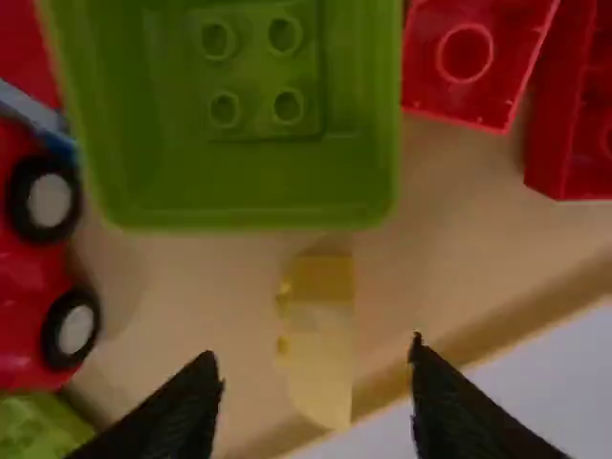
Along the camera's viewing axis, point column 47, row 132 is 10.7 cm out.
Along the camera's viewing axis, the small yellow block seen at column 321, row 335 is 10.9 cm out.
The picture puts the green open-topped block seen at column 257, row 183 at a depth of 8.7 cm.
Between point column 541, row 230 and point column 216, row 441, the lens is nearest to point column 541, row 230.
